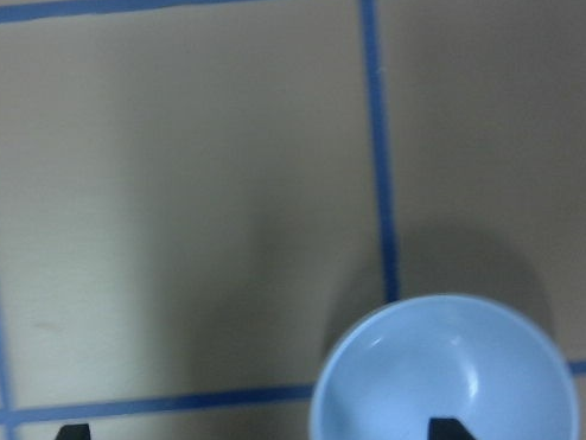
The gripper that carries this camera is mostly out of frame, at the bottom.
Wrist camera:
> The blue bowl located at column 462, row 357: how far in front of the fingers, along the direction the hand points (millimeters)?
155
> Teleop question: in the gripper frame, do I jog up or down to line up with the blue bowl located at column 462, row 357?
down
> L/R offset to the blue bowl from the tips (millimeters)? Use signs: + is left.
-130
